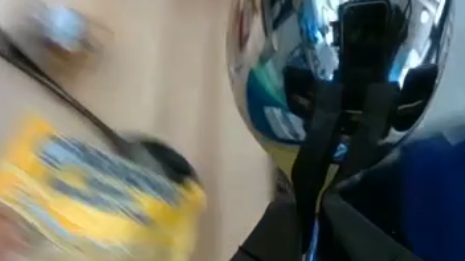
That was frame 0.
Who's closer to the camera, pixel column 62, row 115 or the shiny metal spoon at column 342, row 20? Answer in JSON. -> {"estimate": "shiny metal spoon at column 342, row 20"}
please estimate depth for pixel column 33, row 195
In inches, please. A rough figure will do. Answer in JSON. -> {"estimate_in": 10}
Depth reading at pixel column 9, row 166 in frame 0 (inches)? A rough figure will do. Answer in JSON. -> {"estimate_in": 10}
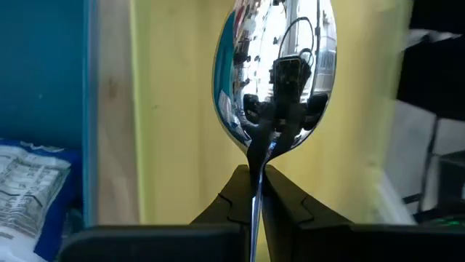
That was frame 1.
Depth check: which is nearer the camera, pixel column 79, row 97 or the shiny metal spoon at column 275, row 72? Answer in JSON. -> {"estimate": "shiny metal spoon at column 275, row 72"}
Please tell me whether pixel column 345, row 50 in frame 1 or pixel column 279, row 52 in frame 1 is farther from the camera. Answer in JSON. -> {"estimate": "pixel column 345, row 50 in frame 1"}
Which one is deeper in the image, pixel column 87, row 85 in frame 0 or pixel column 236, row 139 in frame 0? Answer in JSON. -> {"estimate": "pixel column 236, row 139 in frame 0"}
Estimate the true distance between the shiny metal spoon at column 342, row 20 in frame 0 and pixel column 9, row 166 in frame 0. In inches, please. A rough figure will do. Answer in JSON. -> {"estimate_in": 9}
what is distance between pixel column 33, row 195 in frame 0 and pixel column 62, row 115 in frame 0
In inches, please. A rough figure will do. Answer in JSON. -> {"estimate_in": 3}
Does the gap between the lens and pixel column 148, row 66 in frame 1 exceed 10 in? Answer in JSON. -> {"estimate": false}
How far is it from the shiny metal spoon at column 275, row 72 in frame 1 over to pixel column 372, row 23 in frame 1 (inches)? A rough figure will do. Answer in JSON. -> {"estimate_in": 9}
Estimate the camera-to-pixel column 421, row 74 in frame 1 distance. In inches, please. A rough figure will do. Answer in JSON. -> {"estimate_in": 28}
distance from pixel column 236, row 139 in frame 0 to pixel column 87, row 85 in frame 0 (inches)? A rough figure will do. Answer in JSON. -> {"estimate_in": 6}
